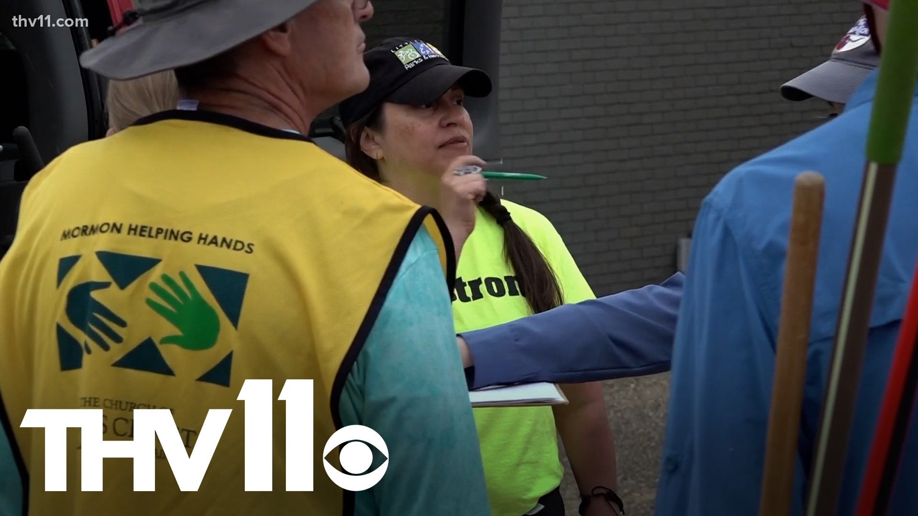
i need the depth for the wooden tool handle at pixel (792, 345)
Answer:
The camera is 1.91m from the wooden tool handle at pixel (792, 345).
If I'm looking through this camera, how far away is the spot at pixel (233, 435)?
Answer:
Its depth is about 2.25m.
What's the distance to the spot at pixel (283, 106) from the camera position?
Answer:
Approximately 2.37m.
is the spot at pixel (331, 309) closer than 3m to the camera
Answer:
yes
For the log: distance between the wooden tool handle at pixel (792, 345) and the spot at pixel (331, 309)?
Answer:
Approximately 0.59m.
